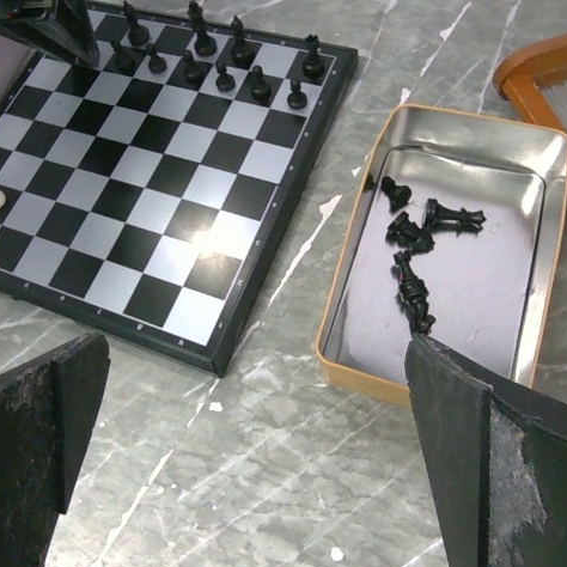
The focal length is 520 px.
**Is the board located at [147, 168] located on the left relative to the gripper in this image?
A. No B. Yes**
B.

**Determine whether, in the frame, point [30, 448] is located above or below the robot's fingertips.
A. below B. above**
A.

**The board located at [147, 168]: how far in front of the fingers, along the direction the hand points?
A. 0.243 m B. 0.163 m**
A.

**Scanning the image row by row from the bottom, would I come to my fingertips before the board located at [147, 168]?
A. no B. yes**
B.

